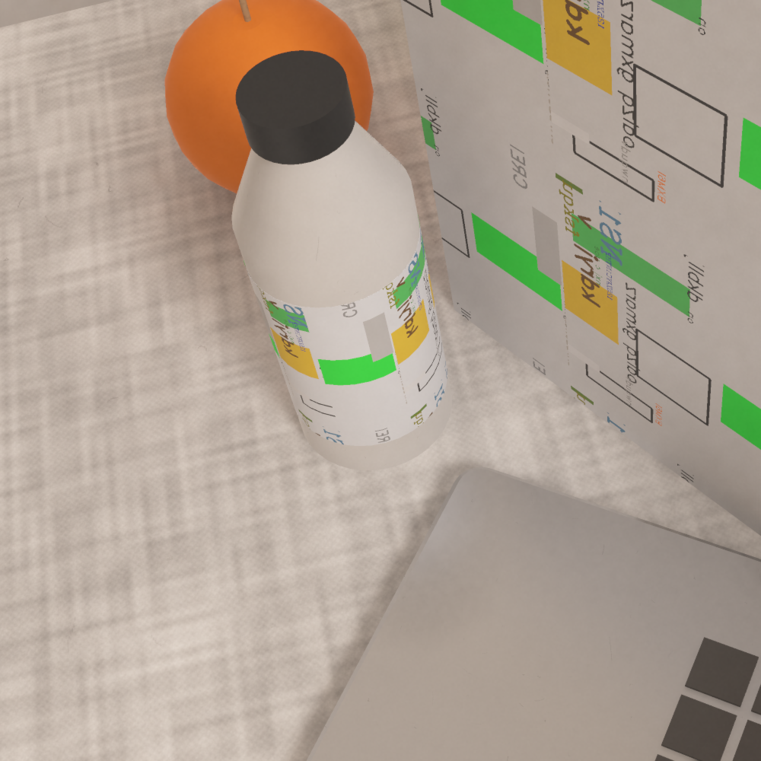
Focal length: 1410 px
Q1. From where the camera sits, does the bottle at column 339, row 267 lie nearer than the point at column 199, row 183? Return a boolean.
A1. True

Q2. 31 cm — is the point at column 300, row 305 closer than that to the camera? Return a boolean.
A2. False

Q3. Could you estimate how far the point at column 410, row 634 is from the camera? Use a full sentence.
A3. Seen from the camera, the point at column 410, row 634 lies at a depth of 42.0 cm.

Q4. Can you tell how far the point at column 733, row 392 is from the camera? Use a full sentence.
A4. Judging by eye, the point at column 733, row 392 is 39.2 cm from the camera.

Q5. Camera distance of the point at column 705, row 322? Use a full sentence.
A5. The estimated depth of the point at column 705, row 322 from the camera is 38.0 cm.

